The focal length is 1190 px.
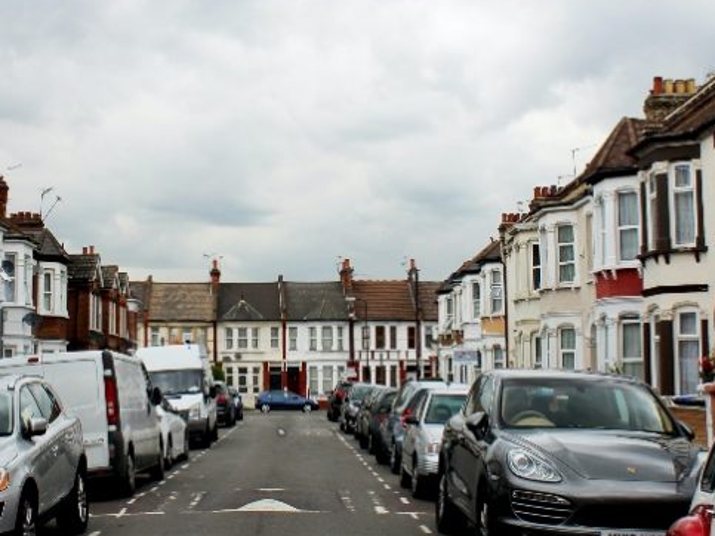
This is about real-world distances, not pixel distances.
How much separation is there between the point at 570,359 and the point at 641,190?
10.4m

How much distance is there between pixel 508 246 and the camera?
4602 cm

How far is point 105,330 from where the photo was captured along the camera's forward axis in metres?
64.6

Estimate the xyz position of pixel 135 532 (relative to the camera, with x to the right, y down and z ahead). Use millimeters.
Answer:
(-2534, 3015, 13507)

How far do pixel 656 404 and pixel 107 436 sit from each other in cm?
854

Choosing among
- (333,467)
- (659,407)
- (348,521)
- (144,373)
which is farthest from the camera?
(333,467)

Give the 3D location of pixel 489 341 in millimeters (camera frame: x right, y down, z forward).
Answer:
(5565, 3109, 51057)

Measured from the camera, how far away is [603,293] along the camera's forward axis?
103 ft

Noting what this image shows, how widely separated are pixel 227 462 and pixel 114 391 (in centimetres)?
909

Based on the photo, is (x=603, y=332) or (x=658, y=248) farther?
(x=603, y=332)

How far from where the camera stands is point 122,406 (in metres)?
17.7

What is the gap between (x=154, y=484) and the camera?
20108 millimetres

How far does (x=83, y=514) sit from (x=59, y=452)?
1397mm

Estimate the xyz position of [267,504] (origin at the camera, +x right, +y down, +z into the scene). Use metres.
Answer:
(-1.25, 3.25, 16.40)

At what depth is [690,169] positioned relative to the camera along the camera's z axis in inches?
1015

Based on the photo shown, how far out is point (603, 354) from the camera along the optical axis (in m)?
31.5

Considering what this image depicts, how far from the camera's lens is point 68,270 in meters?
56.6

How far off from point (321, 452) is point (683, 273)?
9.95 metres

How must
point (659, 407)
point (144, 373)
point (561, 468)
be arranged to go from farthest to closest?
point (144, 373) > point (659, 407) > point (561, 468)

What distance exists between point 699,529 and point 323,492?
12.2 metres

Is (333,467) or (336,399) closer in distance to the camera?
(333,467)

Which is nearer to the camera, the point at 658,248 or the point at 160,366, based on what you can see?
the point at 658,248

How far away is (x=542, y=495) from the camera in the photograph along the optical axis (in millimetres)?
9459
